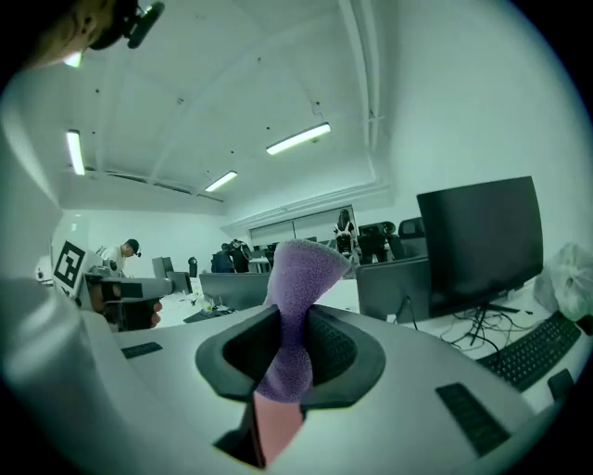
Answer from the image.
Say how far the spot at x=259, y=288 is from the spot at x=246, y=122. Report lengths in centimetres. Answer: 285.4 centimetres
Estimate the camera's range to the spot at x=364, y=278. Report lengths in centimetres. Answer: 47.6 centimetres
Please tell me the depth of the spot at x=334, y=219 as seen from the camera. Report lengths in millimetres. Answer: 3636 millimetres
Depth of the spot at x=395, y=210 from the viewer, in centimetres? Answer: 276.7 centimetres
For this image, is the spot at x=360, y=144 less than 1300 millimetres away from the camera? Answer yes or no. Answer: No
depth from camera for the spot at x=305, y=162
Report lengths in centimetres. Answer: 330.6 centimetres
